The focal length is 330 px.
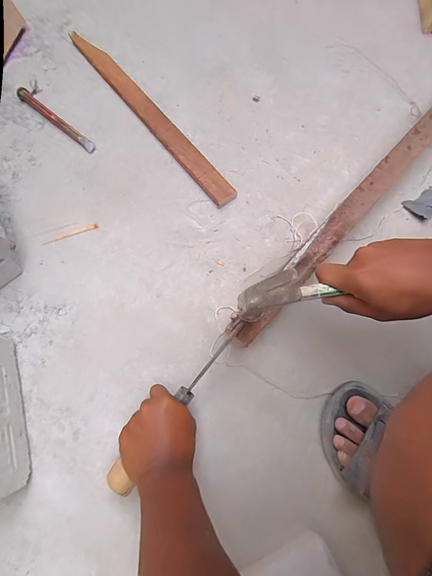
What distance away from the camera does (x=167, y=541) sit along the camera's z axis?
0.253 m

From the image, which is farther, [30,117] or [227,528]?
[30,117]

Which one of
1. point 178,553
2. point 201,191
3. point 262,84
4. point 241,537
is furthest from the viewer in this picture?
point 262,84

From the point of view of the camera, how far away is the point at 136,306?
1.611 ft

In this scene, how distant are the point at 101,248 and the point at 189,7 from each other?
52.8cm

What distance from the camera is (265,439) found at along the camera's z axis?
1.433ft

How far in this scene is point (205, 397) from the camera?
448 millimetres

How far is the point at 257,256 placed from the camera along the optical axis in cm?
51.7

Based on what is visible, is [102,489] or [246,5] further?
[246,5]

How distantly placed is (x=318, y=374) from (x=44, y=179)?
1.757 ft

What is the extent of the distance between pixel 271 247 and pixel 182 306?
0.169 meters

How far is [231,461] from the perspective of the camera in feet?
1.374

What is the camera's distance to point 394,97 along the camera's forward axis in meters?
0.588

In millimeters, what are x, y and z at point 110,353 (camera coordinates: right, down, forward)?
(-151, 94, 468)

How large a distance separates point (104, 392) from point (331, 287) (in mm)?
333

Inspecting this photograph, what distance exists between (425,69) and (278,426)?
73.9 centimetres

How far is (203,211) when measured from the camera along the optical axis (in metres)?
0.537

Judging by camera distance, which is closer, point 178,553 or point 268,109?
point 178,553

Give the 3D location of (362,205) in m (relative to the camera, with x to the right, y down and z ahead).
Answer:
(0.214, -0.120, 0.477)

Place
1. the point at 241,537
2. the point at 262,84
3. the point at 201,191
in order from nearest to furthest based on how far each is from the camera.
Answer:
1. the point at 241,537
2. the point at 201,191
3. the point at 262,84

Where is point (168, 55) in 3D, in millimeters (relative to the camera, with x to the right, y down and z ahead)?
(-91, -439, 618)

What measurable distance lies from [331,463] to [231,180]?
44.4 cm

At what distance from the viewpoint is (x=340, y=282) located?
32.0 cm
